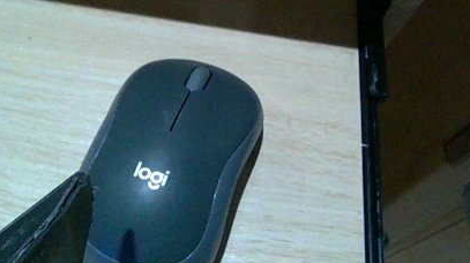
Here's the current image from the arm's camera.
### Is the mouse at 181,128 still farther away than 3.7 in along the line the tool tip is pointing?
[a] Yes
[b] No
[b] No

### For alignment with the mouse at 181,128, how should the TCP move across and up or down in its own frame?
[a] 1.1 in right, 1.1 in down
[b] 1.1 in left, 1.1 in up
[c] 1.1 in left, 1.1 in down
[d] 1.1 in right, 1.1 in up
[c] 1.1 in left, 1.1 in down

